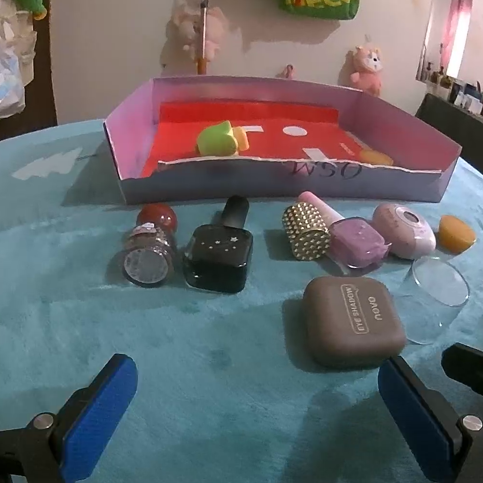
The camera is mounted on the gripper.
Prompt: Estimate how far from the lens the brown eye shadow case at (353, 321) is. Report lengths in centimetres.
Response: 13.1 cm

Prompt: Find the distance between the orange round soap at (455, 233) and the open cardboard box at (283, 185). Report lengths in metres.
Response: 0.149 m

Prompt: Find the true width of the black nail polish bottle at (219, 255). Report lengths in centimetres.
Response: 3.4 cm

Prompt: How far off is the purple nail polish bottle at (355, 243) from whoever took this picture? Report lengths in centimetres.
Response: 17.5 cm

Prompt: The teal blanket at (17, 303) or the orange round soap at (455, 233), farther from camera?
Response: the orange round soap

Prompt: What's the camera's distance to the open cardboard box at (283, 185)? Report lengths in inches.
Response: 8.8 in

